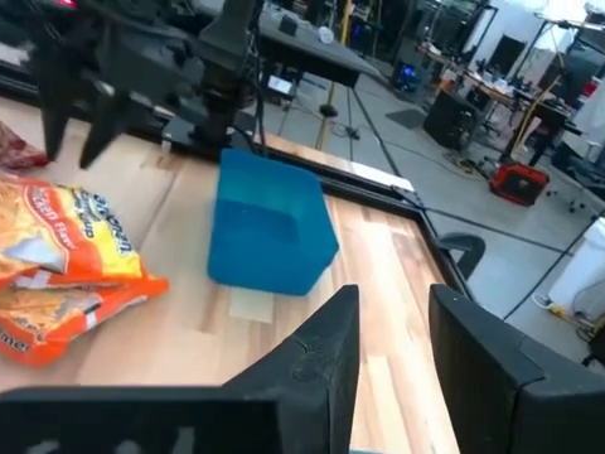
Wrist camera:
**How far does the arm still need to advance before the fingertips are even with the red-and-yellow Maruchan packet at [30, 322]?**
13.0 centimetres from the fingertips.

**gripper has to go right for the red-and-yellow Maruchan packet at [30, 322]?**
No

